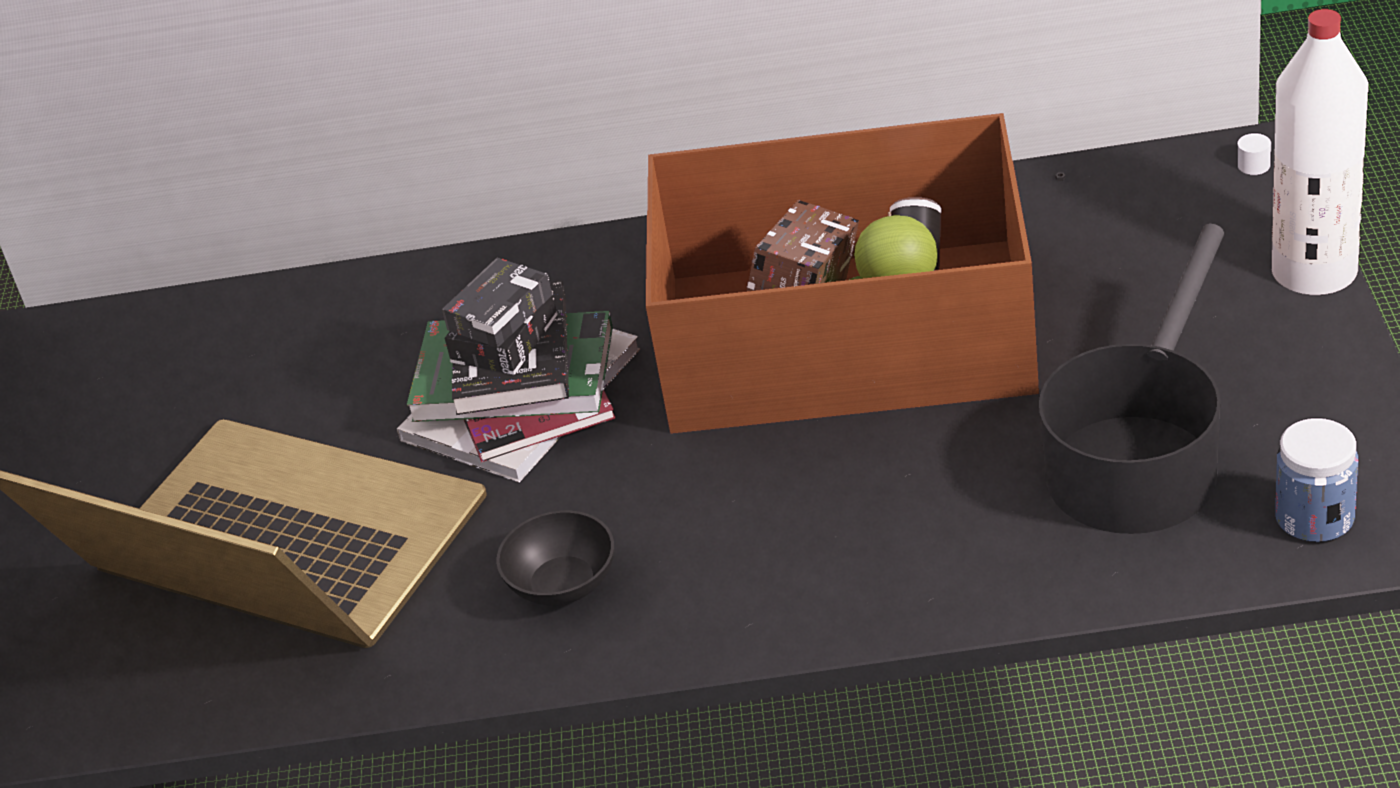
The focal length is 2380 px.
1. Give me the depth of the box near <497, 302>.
8.0 ft
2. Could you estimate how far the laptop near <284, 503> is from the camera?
8.0 ft
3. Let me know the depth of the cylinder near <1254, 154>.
8.7 ft
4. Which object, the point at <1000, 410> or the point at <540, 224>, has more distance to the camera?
The point at <540, 224>
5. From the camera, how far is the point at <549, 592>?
7.6 ft
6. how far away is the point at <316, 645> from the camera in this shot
7.5 ft
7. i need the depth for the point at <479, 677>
7.3 ft
